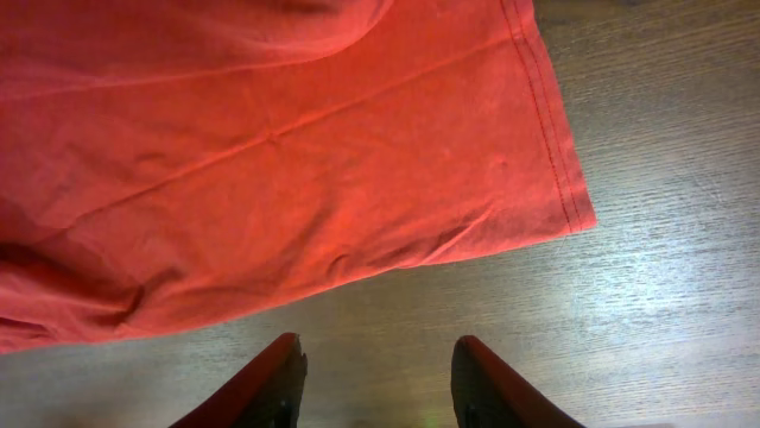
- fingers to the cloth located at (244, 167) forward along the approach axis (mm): 175
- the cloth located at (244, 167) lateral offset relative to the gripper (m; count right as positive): -0.090
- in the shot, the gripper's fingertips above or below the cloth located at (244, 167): below
